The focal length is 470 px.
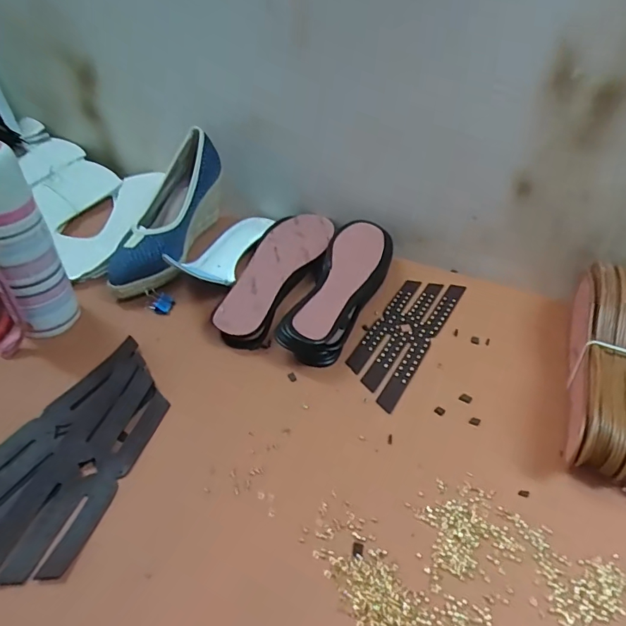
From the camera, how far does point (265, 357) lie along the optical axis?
1.668ft

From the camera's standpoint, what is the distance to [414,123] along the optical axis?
529 millimetres

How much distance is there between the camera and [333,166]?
599 millimetres

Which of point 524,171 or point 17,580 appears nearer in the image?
point 17,580

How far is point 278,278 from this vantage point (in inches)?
21.86

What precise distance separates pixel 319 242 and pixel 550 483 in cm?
36.9

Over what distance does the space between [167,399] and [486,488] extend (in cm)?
30.4

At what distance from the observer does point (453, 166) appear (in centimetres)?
55.6

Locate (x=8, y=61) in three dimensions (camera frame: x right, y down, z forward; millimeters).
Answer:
(-449, -370, 697)

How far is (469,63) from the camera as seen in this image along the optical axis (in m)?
0.492

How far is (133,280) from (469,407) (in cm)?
39.2

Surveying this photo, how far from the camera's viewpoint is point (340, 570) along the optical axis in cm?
36.0

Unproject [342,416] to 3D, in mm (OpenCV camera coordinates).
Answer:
(28, 100, 457)

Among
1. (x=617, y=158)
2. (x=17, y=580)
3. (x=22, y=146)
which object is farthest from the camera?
(x=22, y=146)

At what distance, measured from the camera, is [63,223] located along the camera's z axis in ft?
2.003

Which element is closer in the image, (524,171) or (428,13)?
(428,13)

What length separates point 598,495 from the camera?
40.8 cm

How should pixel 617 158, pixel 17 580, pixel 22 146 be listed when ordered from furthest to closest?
1. pixel 22 146
2. pixel 617 158
3. pixel 17 580

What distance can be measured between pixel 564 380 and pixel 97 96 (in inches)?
27.19

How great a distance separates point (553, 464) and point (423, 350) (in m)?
0.165

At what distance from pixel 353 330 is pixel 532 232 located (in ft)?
0.807

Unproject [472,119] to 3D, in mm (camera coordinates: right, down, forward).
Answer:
(177, -214, 523)

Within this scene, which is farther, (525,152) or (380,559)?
(525,152)
